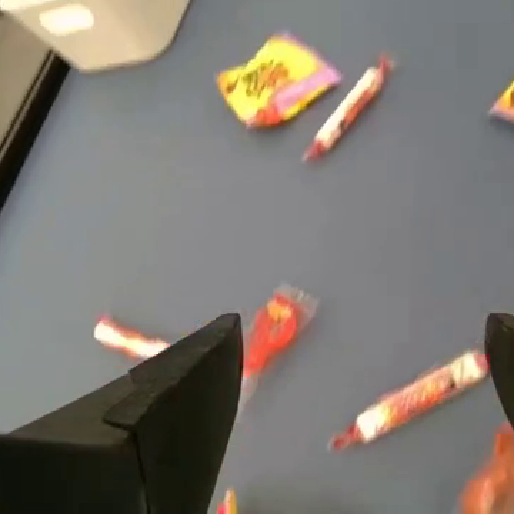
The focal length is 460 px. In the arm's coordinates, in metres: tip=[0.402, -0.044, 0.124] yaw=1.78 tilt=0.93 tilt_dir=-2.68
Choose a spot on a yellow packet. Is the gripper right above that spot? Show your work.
Yellow packet: at (269, 87)
Spot straight below the gripper: (430, 434)
Error right in the picture ≈ -0.086 m
Error up in the picture ≈ 0.242 m
Picture right, in the arm's axes = (cos(yaw), sin(yaw)) = (cos(1.78), sin(1.78)) = (-0.208, 0.978)
Picture up, in the arm's axes = (-sin(yaw), cos(yaw)) = (-0.978, -0.208)
Move = error right * picture right + error up * picture up = -0.086 * (-0.208, 0.978) + 0.242 * (-0.978, -0.208) = (-0.219, -0.134) m
Target = tip + move = (0.402, -0.044) + (-0.219, -0.134) = (0.183, -0.178) m
Length of the move = sqrt((-0.219)^2 + (-0.134)^2) = 0.257 m
Lined up (within 0.02 m)? 0.257 >= 0.02, so no
